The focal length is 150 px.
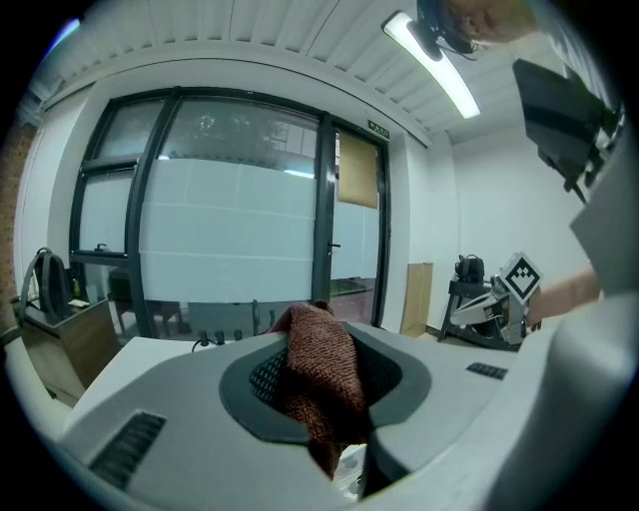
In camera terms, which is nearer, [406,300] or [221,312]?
[221,312]

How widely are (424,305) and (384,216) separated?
130.0 centimetres

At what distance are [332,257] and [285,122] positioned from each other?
4.822 feet

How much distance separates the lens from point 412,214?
1.535 m

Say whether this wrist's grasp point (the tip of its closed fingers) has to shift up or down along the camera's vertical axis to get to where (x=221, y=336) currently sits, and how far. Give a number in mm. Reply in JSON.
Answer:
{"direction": "down", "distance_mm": 403}

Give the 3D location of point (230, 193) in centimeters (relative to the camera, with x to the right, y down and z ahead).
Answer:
(-74.7, -50.5, 107.1)

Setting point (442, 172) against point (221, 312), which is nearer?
point (221, 312)

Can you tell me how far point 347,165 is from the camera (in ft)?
4.910

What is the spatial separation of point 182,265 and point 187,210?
44.7 cm

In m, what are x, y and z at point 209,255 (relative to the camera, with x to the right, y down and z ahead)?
(-0.898, 0.003, 1.041)

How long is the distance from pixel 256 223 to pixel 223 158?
0.643 meters

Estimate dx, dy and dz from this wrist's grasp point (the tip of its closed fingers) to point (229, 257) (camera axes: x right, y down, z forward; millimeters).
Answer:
(-760, -26, 1004)

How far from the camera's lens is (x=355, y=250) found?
161.1 centimetres

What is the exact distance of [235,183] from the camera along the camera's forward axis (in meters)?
1.079

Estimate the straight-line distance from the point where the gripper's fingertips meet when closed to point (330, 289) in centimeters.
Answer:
143.9

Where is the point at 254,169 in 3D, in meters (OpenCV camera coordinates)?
(-0.580, -0.738, 1.131)

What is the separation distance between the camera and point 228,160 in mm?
1027

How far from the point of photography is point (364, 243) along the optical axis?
5.446 feet

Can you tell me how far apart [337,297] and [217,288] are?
3.790ft

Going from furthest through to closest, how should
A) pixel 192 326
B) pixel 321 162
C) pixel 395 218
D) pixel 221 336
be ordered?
pixel 395 218 > pixel 321 162 > pixel 192 326 > pixel 221 336

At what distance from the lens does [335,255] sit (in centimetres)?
150.7

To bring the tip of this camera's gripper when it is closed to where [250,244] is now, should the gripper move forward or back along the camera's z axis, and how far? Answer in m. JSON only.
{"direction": "forward", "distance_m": 1.069}

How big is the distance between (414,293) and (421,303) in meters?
0.264

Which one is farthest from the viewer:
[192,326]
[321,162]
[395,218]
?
[395,218]

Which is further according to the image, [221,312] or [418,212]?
[418,212]

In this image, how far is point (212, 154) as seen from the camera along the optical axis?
3.148 ft

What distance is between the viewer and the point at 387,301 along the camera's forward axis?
1.749 meters
